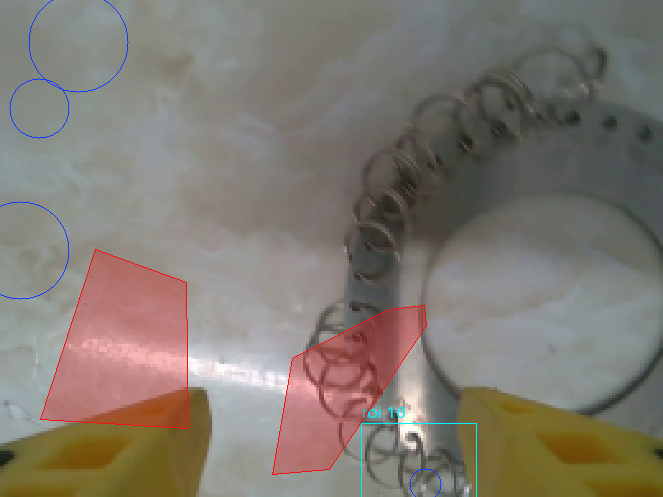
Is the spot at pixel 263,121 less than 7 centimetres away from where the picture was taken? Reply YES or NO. NO
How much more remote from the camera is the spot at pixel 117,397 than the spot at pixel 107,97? 2.3 centimetres
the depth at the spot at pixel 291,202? 14.2 centimetres
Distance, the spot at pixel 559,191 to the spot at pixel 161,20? 14.4 centimetres
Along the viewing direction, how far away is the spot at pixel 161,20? 13.3 centimetres
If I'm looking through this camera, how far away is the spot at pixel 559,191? 13.5 centimetres
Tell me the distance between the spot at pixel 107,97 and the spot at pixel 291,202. 7.3 centimetres
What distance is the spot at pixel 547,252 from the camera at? 14.0 centimetres
